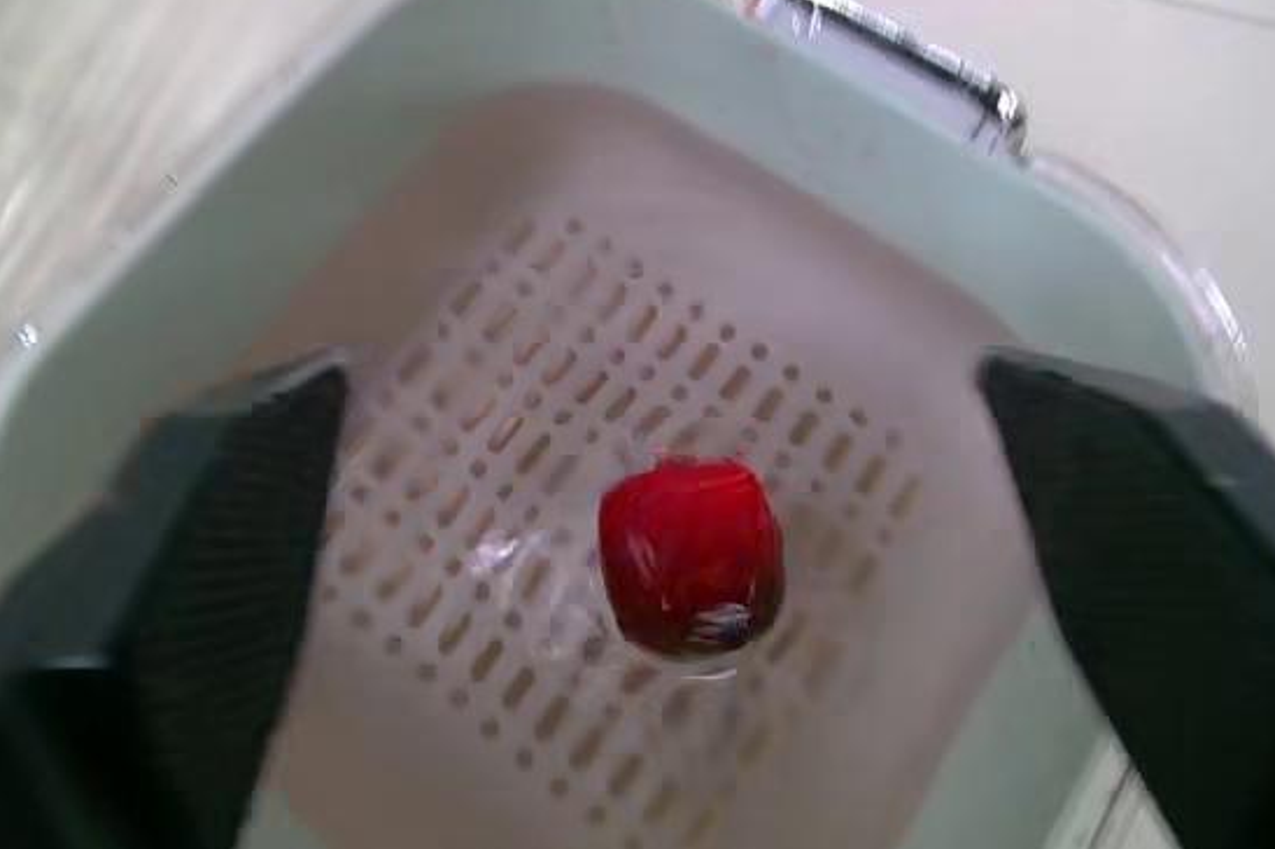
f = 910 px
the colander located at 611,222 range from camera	18.7 centimetres
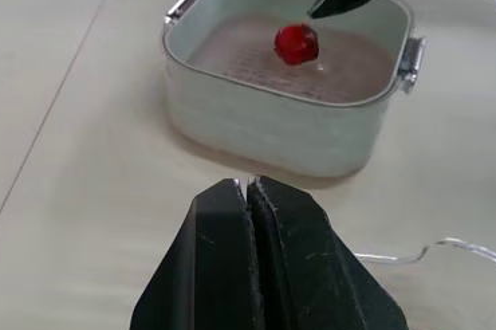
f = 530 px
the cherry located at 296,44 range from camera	36.8 centimetres
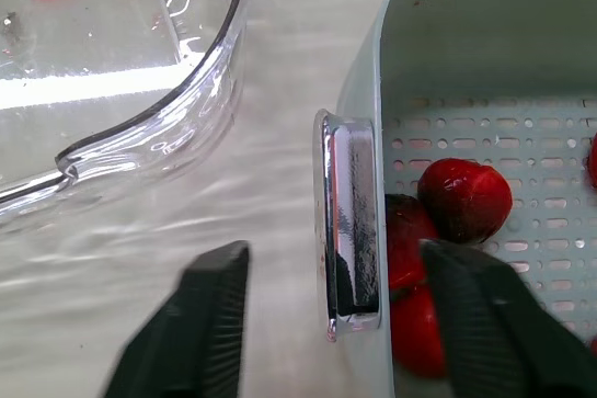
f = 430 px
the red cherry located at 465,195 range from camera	14.4 centimetres
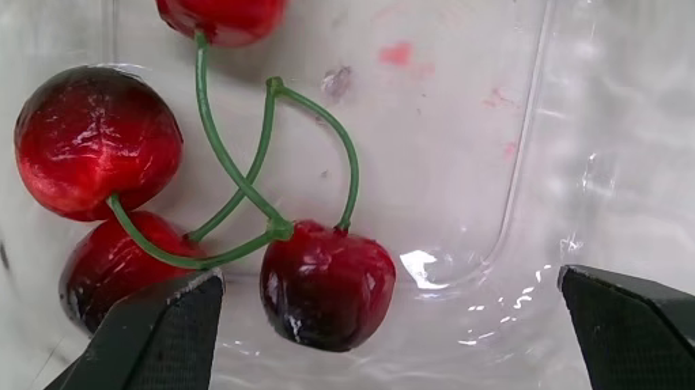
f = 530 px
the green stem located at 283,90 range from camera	12.5 centimetres
